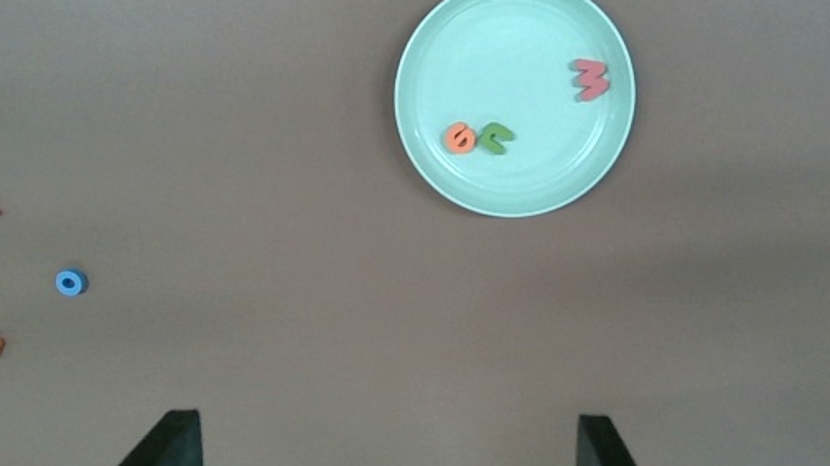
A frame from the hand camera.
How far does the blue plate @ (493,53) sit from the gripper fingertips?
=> Roughly 16.6 inches
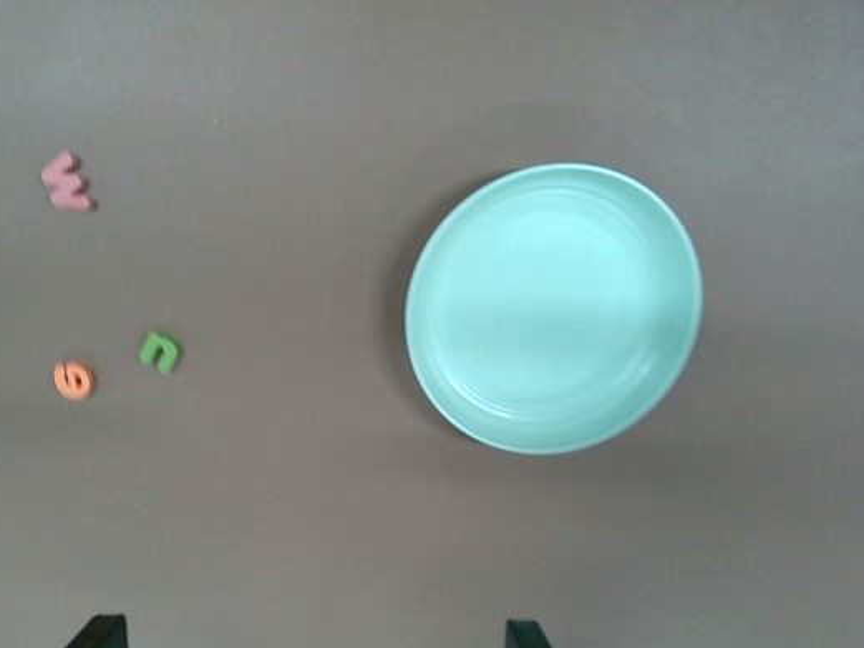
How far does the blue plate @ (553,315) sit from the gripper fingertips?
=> Roughly 13.6 inches
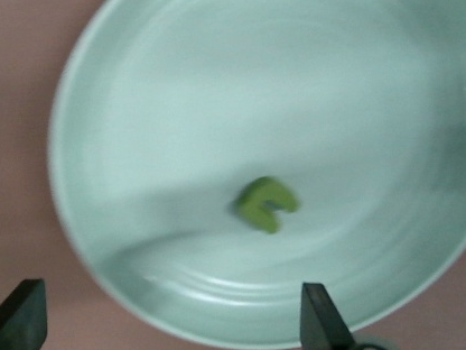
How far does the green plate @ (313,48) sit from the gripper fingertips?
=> Roughly 4.6 inches
